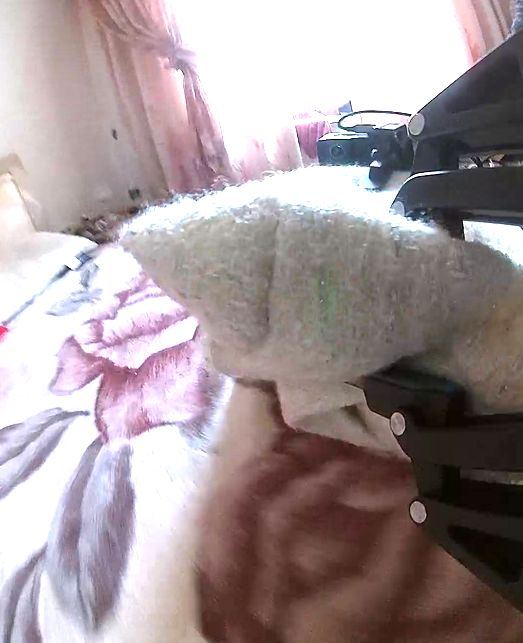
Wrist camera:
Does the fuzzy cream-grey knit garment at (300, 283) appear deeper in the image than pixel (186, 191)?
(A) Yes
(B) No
(B) No
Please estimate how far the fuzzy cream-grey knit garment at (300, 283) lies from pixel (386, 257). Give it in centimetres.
2.4 cm.
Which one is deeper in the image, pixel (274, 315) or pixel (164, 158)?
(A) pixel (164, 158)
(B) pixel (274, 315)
(A) pixel (164, 158)
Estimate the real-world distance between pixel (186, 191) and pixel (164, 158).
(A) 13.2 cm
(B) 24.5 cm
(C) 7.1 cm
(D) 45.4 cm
(B) 24.5 cm
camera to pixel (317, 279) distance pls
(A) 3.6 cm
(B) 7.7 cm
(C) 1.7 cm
(B) 7.7 cm
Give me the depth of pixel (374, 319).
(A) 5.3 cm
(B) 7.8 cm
(B) 7.8 cm
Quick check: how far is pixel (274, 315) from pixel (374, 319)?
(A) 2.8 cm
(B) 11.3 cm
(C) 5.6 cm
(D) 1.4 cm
(A) 2.8 cm
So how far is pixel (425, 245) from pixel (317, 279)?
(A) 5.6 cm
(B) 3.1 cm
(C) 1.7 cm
(B) 3.1 cm
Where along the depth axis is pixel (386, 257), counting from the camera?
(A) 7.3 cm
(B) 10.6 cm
(A) 7.3 cm
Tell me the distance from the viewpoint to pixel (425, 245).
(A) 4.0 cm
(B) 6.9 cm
(B) 6.9 cm
